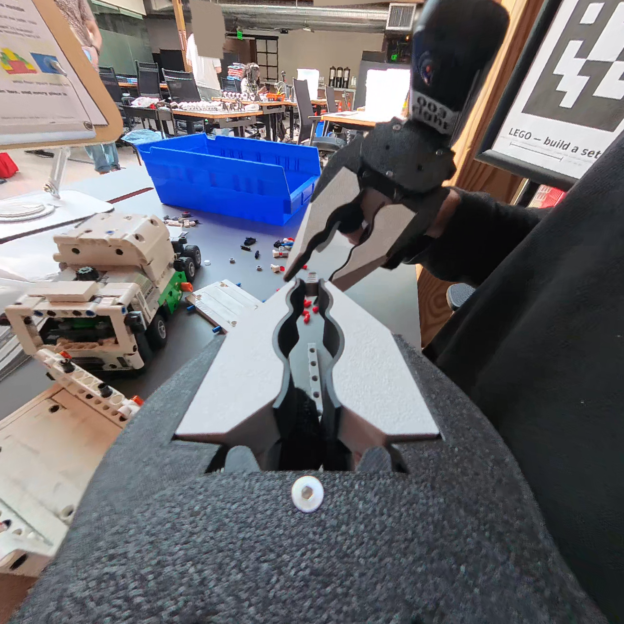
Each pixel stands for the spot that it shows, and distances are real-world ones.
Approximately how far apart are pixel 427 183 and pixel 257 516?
0.225 m

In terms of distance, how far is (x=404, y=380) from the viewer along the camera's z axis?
79 millimetres

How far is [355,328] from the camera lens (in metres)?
0.100

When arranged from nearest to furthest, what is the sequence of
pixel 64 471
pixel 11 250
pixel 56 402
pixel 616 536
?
1. pixel 616 536
2. pixel 64 471
3. pixel 56 402
4. pixel 11 250

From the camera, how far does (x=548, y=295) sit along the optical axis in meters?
0.180

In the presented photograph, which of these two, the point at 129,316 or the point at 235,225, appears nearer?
the point at 129,316

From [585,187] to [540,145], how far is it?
42.7 cm

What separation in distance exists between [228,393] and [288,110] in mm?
5951

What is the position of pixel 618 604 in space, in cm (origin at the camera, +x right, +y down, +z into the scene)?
(12.3, 11.7, 10.5)

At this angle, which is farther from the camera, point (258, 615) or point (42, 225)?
point (42, 225)

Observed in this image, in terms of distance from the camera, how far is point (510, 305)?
8.18 inches

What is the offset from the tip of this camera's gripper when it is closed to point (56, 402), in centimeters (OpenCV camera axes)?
(-18.3, 8.0, 3.5)

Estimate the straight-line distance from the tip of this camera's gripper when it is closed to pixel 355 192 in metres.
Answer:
0.103

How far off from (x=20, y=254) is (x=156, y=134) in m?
3.147

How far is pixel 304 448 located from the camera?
19.9cm

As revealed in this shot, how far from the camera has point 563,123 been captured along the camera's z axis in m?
0.445

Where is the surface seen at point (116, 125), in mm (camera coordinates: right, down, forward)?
(-332, -316, 444)

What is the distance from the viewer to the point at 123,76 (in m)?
4.458

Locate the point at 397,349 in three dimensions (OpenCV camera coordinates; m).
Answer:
(0.029, 0.013, 0.090)

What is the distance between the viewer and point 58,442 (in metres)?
0.170

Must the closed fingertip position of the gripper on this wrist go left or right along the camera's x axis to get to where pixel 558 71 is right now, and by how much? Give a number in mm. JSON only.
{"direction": "right", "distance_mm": 407}

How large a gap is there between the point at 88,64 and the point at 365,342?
0.643 m

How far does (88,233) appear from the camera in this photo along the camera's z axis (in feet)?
0.685

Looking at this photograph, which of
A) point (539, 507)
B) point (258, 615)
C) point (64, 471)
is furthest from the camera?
point (64, 471)

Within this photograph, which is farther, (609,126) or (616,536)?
(609,126)

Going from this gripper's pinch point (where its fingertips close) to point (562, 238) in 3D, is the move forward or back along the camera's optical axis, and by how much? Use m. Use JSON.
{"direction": "forward", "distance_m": 0.035}

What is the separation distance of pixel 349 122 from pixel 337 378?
2907mm
